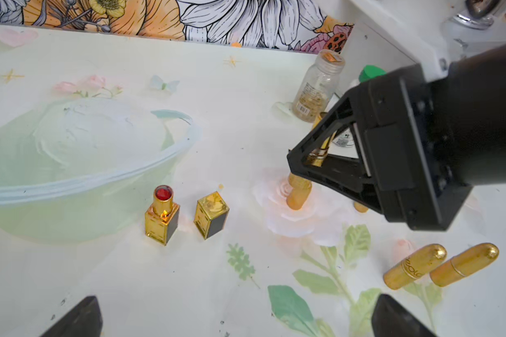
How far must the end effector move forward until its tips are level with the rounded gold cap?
12.7 cm
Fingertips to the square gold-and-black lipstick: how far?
16.2 cm
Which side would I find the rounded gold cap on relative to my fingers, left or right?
right
